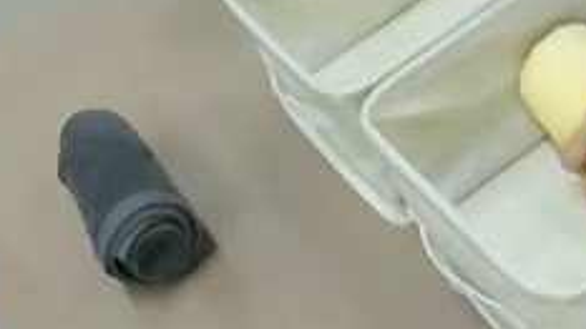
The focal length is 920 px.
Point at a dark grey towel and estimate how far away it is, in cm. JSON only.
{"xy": [147, 232], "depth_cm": 69.0}
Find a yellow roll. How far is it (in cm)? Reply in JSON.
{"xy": [572, 64], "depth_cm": 58.9}
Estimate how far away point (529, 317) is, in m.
0.49
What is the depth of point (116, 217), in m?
0.69
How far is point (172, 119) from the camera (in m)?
0.87
